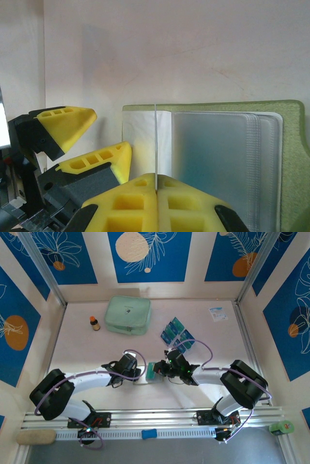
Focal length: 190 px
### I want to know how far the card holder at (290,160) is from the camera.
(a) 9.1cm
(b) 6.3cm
a

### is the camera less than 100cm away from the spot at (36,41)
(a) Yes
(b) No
a

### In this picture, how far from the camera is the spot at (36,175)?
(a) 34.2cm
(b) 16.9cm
b

